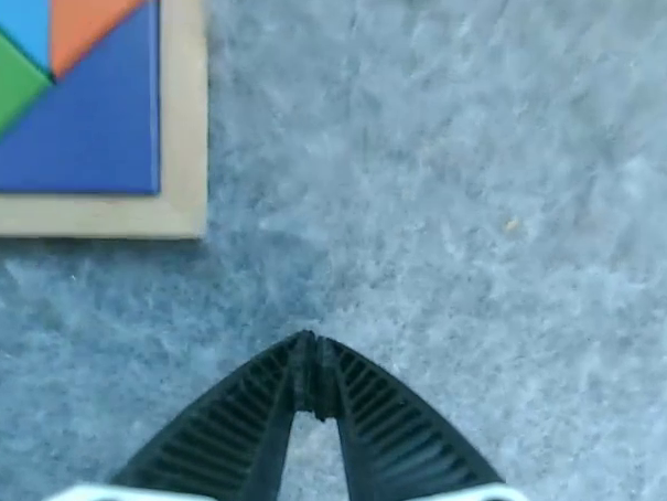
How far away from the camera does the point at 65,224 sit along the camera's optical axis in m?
0.119

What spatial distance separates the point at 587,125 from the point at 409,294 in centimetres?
6.8

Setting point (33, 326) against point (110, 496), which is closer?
point (110, 496)

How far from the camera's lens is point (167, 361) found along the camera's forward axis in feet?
0.419

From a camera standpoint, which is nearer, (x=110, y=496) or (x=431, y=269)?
(x=110, y=496)

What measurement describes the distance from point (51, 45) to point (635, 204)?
0.154 metres

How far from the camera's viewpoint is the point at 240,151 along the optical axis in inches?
5.10

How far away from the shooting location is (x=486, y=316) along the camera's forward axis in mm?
133

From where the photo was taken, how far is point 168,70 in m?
0.121

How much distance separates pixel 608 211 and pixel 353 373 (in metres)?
0.085

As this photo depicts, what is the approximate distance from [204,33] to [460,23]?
6.7cm

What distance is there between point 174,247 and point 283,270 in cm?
2.8

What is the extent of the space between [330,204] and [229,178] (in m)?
0.027

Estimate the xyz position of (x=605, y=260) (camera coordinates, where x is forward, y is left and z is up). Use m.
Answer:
(0.135, -0.075, -0.003)

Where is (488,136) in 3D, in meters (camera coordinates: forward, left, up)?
(0.133, -0.042, 0.031)

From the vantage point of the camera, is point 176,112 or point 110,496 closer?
point 110,496

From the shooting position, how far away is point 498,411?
0.132m

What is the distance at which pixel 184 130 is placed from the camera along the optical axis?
0.122 metres

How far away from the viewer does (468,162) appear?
0.133 meters

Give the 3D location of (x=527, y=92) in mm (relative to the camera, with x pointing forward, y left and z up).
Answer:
(134, -53, 43)

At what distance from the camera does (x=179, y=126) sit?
0.121 m
